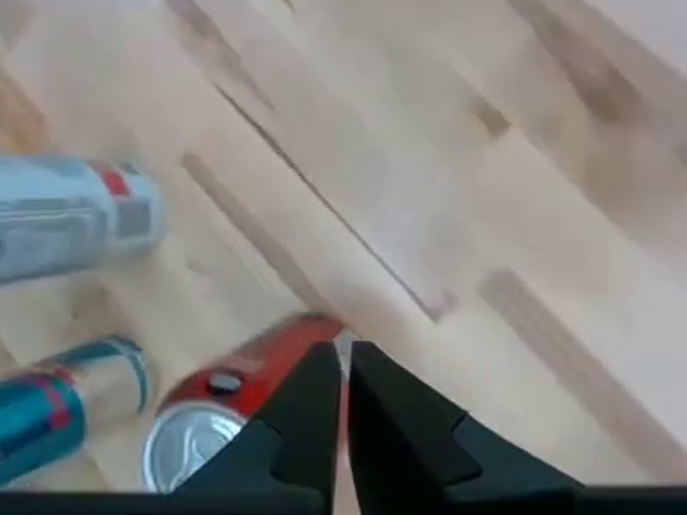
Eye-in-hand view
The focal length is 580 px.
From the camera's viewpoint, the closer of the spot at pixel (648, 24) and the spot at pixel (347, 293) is the spot at pixel (648, 24).
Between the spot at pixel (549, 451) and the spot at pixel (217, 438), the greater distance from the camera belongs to the spot at pixel (549, 451).
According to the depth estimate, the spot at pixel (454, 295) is 11 inches from the camera.
